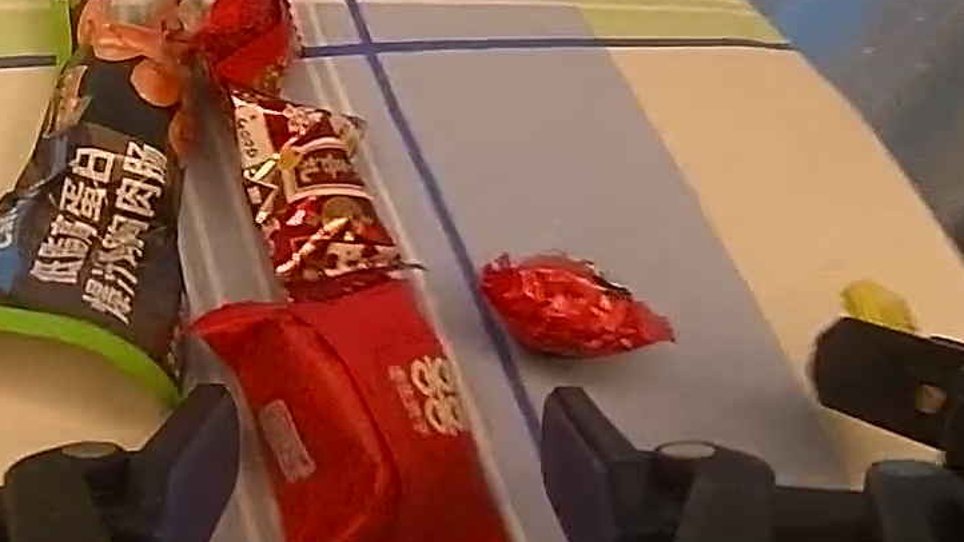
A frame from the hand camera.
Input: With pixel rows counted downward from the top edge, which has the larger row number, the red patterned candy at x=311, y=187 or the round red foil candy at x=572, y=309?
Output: the round red foil candy
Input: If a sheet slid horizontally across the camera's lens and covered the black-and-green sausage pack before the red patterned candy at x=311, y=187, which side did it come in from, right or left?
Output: left
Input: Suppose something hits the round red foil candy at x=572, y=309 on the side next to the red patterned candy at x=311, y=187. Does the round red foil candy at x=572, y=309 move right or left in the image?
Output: right
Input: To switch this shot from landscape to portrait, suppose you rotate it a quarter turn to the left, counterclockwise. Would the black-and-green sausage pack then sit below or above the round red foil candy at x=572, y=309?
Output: below
